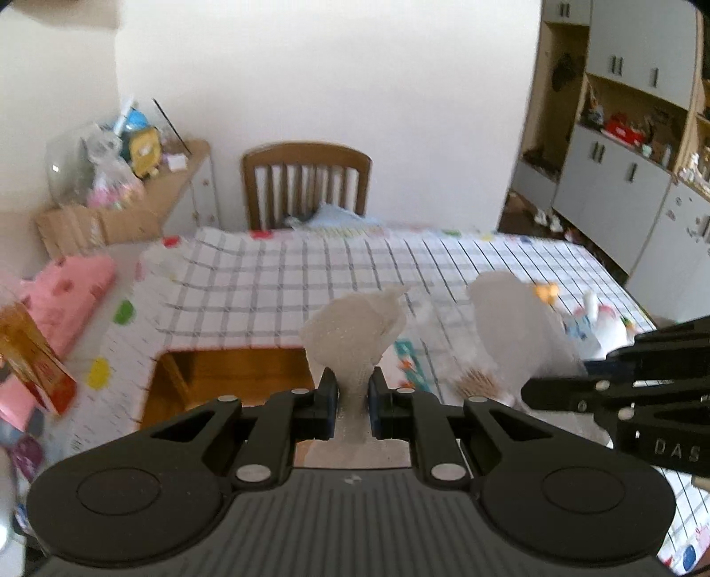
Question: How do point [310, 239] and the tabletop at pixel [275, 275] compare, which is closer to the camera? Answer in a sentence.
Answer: It looks like the tabletop at pixel [275, 275] is nearer.

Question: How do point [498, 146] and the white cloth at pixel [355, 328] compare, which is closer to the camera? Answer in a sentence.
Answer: It looks like the white cloth at pixel [355, 328] is nearer.

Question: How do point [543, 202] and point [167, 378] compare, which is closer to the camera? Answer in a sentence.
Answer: It looks like point [167, 378] is nearer.

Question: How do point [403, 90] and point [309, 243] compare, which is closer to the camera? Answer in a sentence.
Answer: It looks like point [309, 243] is nearer.

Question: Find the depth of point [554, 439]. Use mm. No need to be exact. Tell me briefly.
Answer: Roughly 64 mm from the viewpoint.

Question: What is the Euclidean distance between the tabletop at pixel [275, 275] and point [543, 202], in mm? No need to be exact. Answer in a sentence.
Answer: It's about 2818 mm.

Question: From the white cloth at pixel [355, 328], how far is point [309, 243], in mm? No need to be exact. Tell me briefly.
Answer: Somewhere around 473 mm.

